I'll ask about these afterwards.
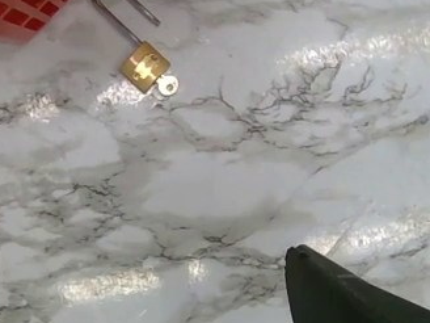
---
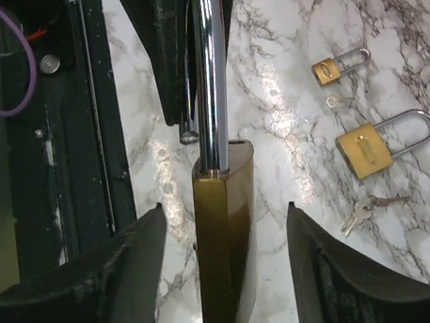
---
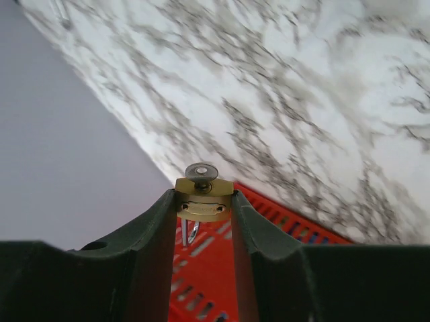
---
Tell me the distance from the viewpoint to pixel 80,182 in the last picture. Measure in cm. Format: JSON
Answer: {"result_cm": 57.4}
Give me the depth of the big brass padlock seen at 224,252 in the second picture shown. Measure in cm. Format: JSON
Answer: {"result_cm": 10.0}
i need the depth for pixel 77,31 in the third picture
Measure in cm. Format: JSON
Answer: {"result_cm": 53.2}
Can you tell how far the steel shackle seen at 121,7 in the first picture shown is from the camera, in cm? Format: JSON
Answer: {"result_cm": 39.2}
